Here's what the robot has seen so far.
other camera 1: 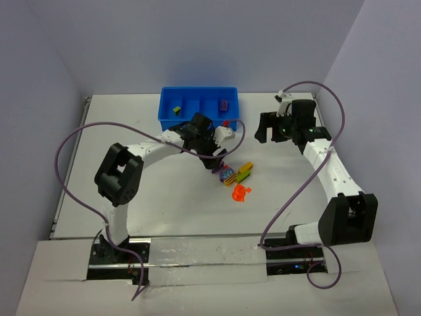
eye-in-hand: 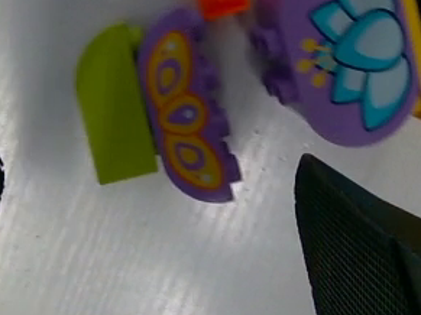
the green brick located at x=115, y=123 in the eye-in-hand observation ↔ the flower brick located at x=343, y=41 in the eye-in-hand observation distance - 7.4 cm.
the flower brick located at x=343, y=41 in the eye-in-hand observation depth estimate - 17.2 cm.
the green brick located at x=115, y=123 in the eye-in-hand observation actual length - 4.7 cm.
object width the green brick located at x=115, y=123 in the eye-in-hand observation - 1.9 cm.
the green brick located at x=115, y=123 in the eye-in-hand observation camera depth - 17.3 cm.
